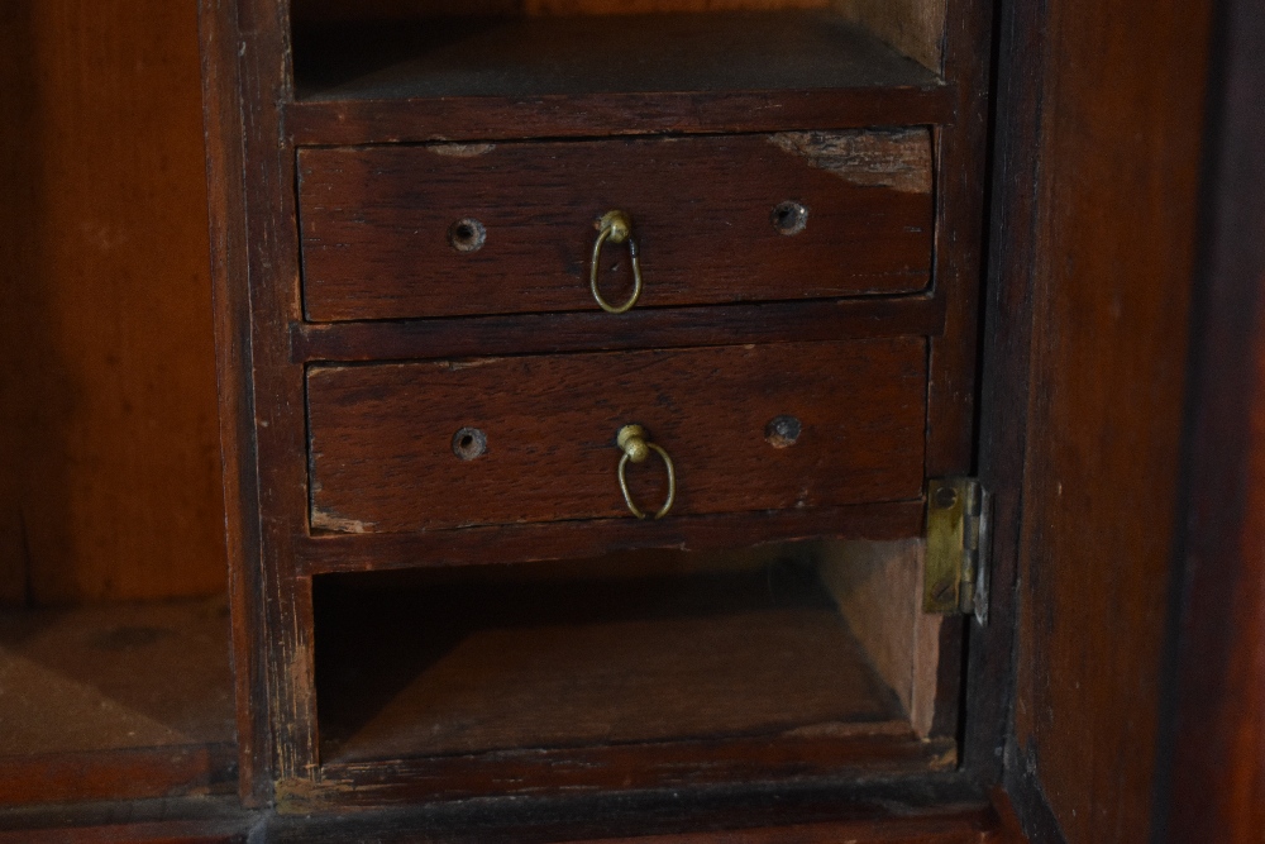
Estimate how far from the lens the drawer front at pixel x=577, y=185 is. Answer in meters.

0.744

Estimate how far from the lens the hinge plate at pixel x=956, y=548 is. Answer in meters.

0.789

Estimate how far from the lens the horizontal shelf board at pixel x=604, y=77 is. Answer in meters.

0.760

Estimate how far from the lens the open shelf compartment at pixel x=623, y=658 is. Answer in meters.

0.869

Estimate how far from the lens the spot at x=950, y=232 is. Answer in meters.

0.764

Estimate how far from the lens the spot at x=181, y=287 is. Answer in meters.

0.921

